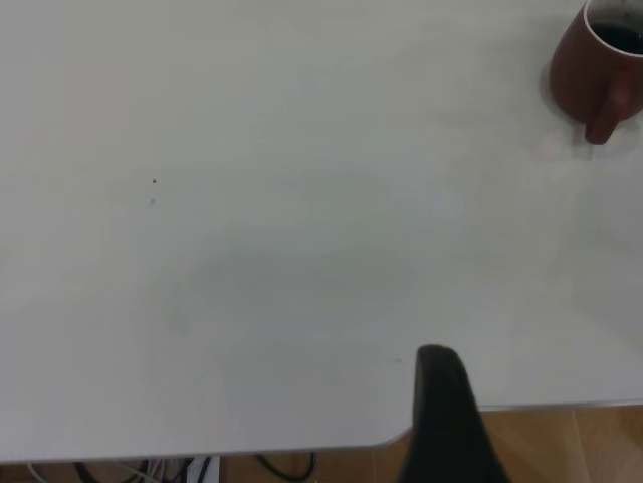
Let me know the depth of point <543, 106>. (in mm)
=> 580 mm
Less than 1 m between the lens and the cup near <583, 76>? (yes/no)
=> yes
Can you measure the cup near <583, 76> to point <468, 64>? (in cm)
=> 11.4 cm
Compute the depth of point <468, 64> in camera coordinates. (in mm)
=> 602 mm
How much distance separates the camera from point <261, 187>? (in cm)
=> 54.7 cm
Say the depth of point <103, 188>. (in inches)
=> 21.6 in
